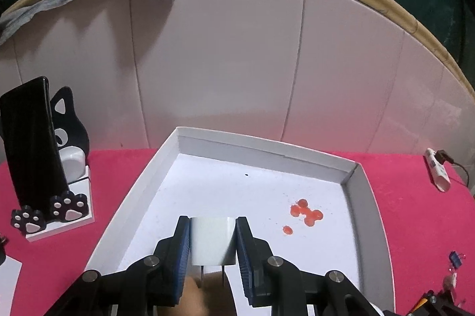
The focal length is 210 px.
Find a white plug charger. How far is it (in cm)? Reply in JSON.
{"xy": [211, 240], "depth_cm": 10.7}
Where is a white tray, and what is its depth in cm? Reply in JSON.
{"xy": [267, 153], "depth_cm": 25.0}
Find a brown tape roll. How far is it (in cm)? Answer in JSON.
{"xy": [201, 313], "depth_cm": 10.1}
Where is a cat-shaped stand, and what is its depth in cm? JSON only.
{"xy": [74, 130], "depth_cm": 20.7}
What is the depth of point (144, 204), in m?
0.203
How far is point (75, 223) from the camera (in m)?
0.184
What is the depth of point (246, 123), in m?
0.268
